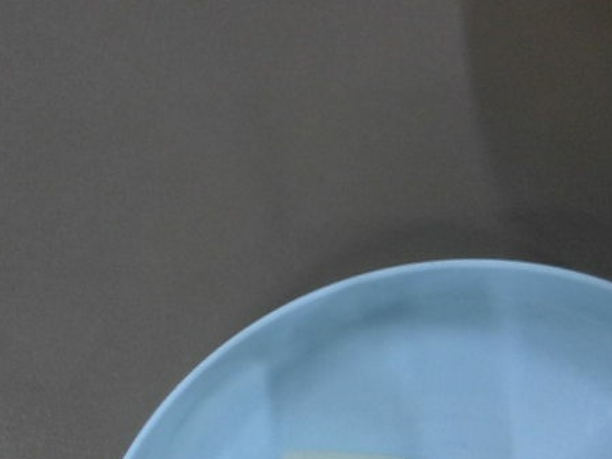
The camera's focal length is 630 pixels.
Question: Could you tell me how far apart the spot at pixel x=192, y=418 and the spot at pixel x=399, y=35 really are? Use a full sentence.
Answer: The segment joining the spot at pixel x=192, y=418 and the spot at pixel x=399, y=35 has a length of 10.8 cm.

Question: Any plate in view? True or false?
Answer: True

